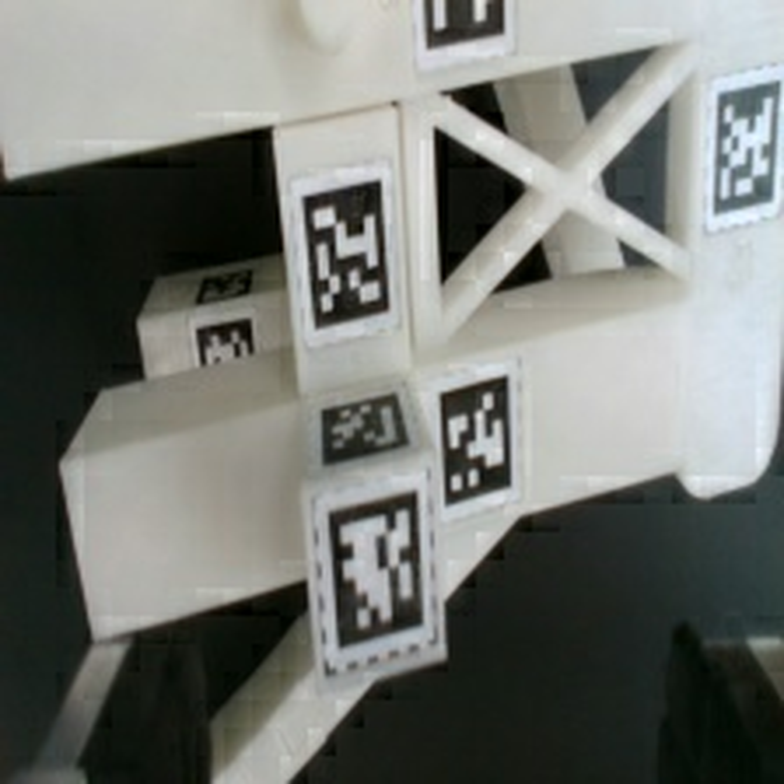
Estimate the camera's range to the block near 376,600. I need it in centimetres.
12.5 centimetres

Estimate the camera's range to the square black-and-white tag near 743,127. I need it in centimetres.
15.8 centimetres

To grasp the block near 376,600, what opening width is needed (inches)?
1.1 inches

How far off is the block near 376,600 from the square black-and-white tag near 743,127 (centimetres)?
12.9 centimetres

